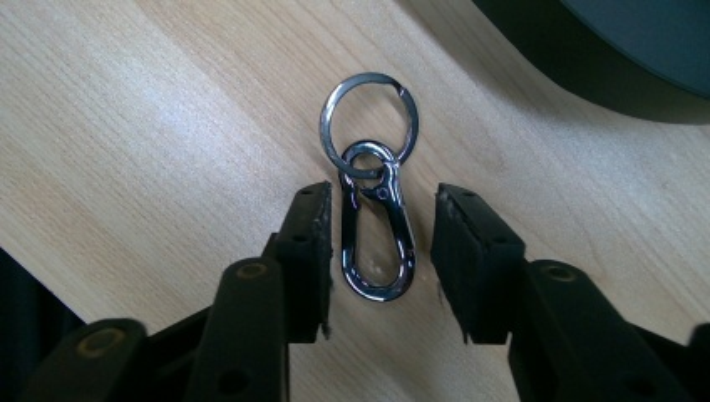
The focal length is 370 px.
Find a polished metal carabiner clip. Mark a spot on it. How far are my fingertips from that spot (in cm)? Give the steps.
Where the fingertips would meet: pixel (383, 222), depth ≈ 11.2 cm
Polished metal carabiner clip: pixel (385, 193), depth ≈ 11.0 cm
Forward = object depth - fingertip depth = 11.0 - 11.2 = -0.2 cm
Right of the fingertips ≈ 0.1 cm
Down from the fingertips ≈ -0.9 cm
Straight-line distance = √(forward² + right² + down²) = √((-0.2)² + 0.1² + (-0.9)²) = 0.9 cm
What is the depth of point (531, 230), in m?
0.114
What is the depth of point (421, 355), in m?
0.122
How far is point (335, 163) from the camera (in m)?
0.111
